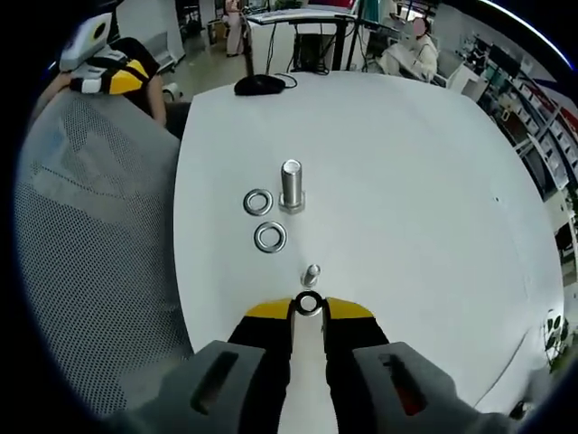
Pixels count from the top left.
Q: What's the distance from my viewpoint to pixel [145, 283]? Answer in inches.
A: approximately 6.6in
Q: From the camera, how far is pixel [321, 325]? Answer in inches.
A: approximately 6.7in
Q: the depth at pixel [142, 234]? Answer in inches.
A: approximately 7.4in
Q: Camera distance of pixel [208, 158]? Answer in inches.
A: approximately 10.2in
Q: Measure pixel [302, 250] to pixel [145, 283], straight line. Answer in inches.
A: approximately 8.2in
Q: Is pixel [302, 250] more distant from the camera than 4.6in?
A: yes
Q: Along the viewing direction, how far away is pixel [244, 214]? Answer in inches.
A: approximately 8.6in
